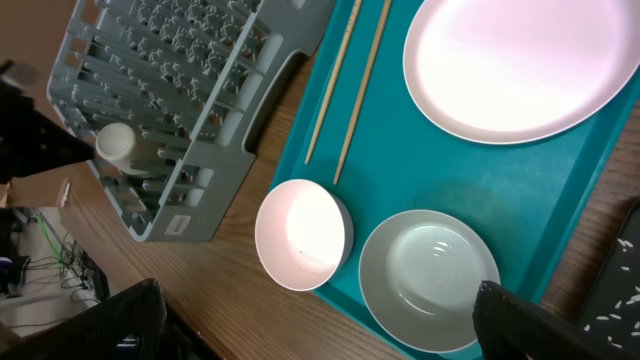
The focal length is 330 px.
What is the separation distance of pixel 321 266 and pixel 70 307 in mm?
2587

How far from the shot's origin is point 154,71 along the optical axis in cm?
57.8

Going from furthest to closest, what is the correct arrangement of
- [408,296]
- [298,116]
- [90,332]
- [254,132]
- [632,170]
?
1. [254,132]
2. [298,116]
3. [408,296]
4. [632,170]
5. [90,332]

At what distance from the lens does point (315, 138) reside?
16.12 inches

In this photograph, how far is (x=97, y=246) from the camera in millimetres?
678

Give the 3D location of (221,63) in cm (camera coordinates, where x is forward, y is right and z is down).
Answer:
(49.9, -14.7, -17.8)

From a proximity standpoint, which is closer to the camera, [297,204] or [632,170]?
[632,170]

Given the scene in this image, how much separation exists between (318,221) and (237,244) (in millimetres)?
144

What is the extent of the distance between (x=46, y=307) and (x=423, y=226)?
3.014m

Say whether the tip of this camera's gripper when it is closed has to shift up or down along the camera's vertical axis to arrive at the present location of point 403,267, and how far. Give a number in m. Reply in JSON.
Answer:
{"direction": "down", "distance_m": 0.056}

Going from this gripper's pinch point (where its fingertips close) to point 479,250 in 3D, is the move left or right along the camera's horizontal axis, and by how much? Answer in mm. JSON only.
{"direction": "right", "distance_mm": 144}

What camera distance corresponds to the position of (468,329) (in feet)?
0.893

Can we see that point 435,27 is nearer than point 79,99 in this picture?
Yes

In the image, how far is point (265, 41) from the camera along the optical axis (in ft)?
1.278

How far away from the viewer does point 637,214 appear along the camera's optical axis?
0.246 meters

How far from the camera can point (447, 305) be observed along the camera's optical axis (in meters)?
0.307

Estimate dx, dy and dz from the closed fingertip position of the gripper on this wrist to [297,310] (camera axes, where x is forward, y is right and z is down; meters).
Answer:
(0.305, -0.024, 0.128)

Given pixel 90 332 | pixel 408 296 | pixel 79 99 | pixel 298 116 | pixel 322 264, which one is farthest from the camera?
pixel 79 99

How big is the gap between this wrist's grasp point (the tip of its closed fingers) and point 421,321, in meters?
0.253

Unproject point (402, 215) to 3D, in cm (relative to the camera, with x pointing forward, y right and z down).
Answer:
(30.7, 8.1, 3.5)

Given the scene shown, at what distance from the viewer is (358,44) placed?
0.393 m

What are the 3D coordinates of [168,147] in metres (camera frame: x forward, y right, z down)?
(0.484, -0.222, -0.047)

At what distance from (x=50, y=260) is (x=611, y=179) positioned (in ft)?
10.244

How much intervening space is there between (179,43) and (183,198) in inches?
11.20

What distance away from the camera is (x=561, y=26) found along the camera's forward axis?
28.4 cm

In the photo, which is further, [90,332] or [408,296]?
[408,296]

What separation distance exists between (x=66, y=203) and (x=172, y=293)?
0.461 m
